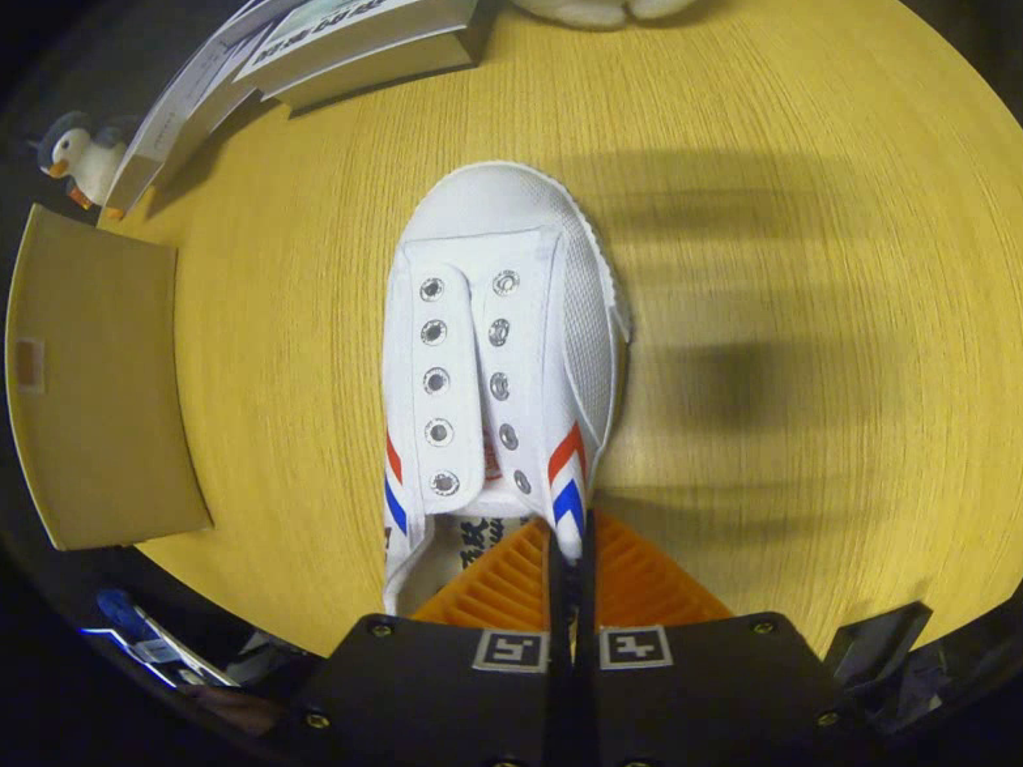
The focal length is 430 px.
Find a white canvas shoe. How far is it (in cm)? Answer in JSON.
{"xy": [506, 333], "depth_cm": 13.5}
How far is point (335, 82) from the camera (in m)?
0.20
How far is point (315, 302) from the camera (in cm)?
20.9
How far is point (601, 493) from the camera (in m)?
0.17
